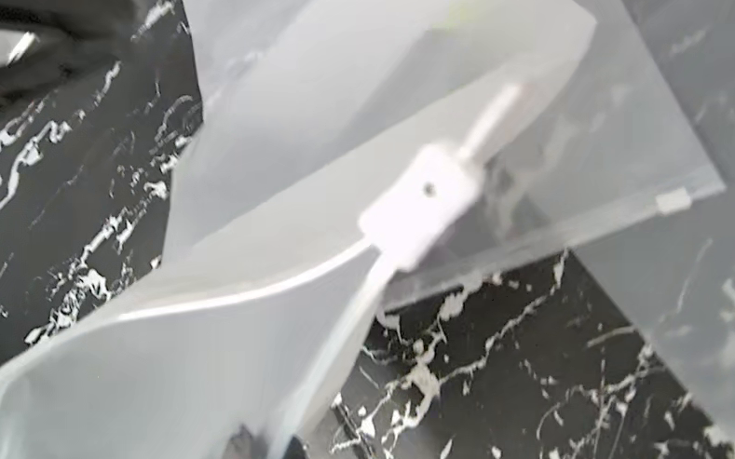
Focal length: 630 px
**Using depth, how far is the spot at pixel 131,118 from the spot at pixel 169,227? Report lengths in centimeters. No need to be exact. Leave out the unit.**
9

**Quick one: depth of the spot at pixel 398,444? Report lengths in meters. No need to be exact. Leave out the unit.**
0.33

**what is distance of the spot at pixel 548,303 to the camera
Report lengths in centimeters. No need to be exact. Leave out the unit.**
31

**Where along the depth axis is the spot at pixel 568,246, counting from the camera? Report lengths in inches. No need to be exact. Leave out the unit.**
12

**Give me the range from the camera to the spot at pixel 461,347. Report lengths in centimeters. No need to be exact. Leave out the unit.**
33

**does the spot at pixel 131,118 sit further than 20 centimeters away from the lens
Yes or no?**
Yes.

